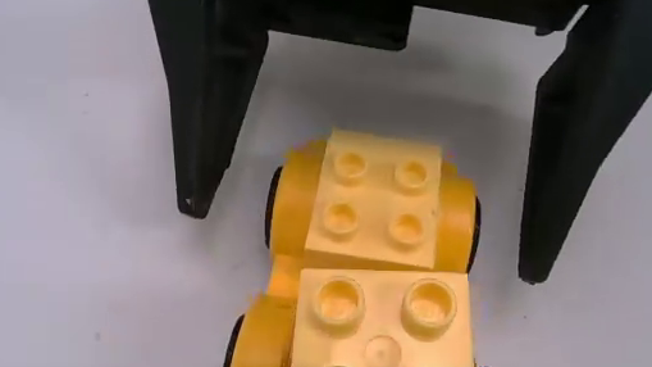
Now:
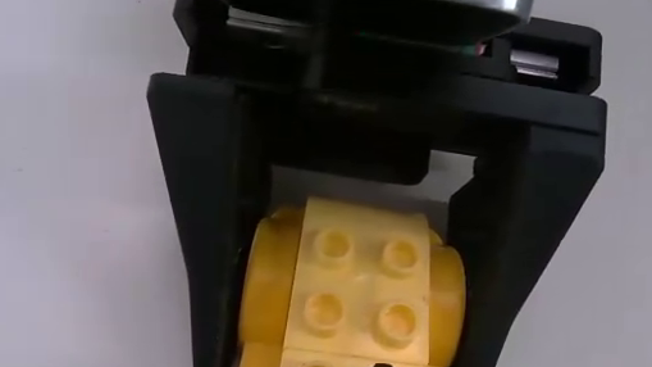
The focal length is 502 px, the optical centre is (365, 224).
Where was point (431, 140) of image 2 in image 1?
moved
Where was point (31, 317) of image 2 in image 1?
[110, 235]
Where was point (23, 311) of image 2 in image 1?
[104, 230]
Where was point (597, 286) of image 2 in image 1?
[612, 217]
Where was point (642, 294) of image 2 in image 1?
out of view
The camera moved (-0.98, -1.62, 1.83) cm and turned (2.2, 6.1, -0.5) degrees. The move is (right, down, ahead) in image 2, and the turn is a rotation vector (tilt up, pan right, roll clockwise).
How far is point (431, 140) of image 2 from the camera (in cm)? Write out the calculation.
In image 1: it moved, so can't triangulate
Depth by eye: about 12.6 cm
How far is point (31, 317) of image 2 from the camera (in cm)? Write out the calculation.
In image 1: (110, 235)
Lens distortion: small
Without the rotation = (110, 235) rotated by (-2.2, -6.1, 0.5) degrees = (38, 253)
Disparity in y = 253 - 317 = -64 px
Pixels from centre = 253 - 224 = 29 px
Depth = (focal length * move down - pixels from centre * move ahead) / disparity = (502 * (-1.62) - 29 * 1.83) / (-64) = (-813.24 - 53.07) / (-64) = -866.31 / (-64) = 13.5 cm
